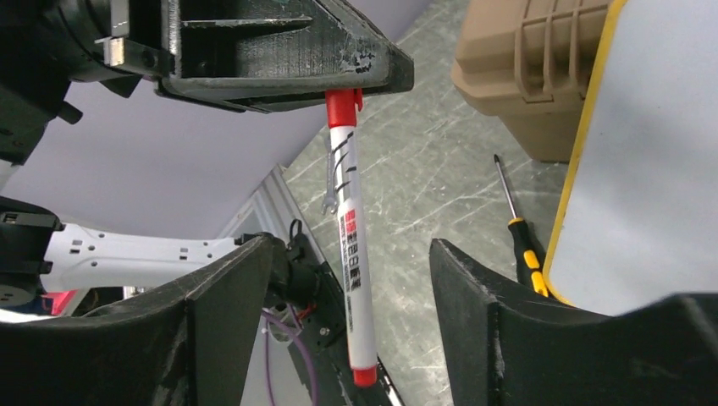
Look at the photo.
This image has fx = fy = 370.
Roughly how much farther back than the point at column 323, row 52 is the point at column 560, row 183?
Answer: 11.2 inches
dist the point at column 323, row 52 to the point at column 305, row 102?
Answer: 1.4 inches
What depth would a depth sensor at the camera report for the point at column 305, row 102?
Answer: 6.4 inches
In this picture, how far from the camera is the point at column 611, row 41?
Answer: 8.3 inches
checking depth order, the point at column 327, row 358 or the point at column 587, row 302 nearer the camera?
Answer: the point at column 587, row 302
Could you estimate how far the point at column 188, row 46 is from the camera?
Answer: 5.4 inches
